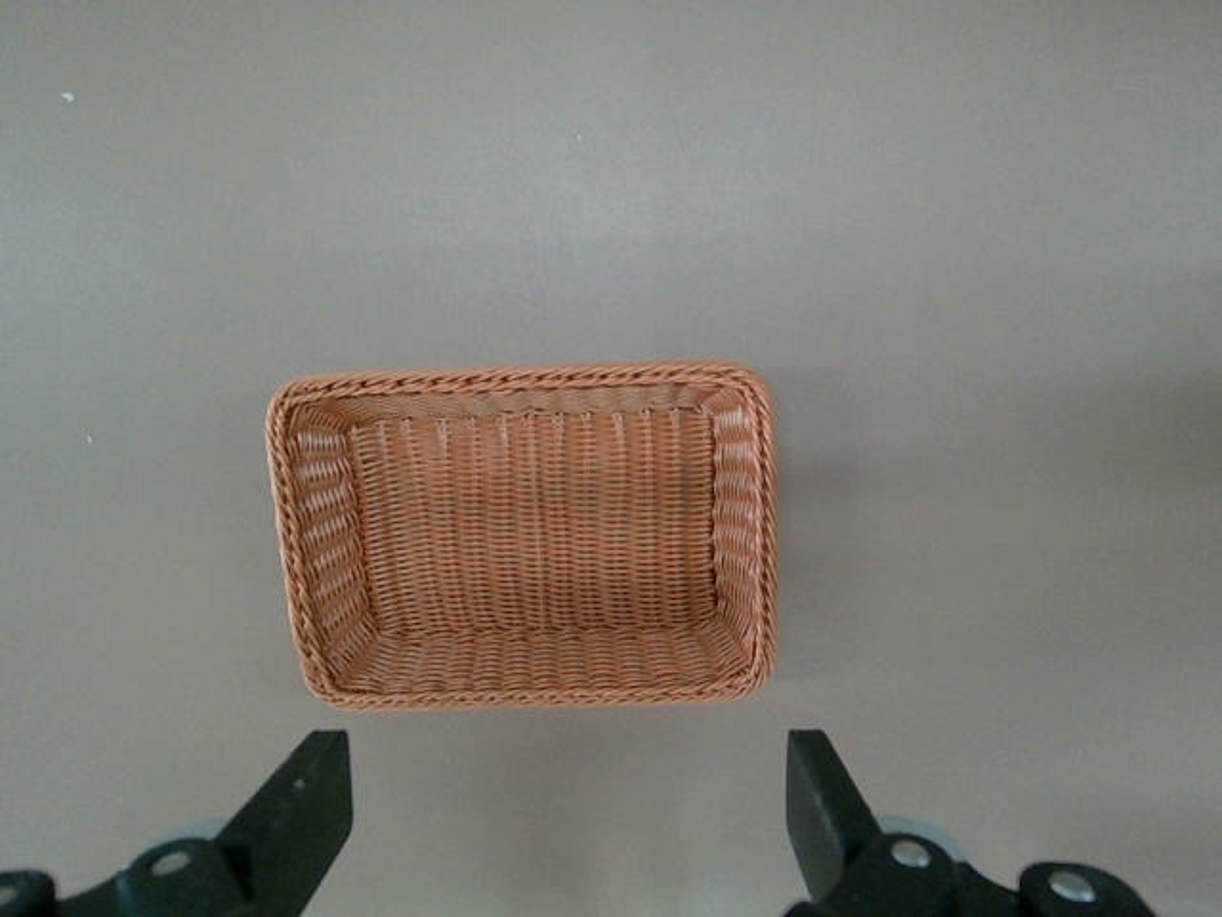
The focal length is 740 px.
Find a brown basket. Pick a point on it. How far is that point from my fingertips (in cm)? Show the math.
Where the fingertips would meet: at (570, 746), depth ≈ 16.4 cm
Brown basket: at (506, 535), depth ≈ 56.2 cm
Forward = object depth - fingertip depth = 56.2 - 16.4 = 39.8 cm
Right of the fingertips ≈ -7.3 cm
Down from the fingertips ≈ -1.0 cm
Straight-line distance = √(forward² + right² + down²) = √(39.8² + (-7.3)² + (-1.0)²) = 40.5 cm
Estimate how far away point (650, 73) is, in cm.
50.3
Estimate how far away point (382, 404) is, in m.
0.51
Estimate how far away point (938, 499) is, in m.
0.56
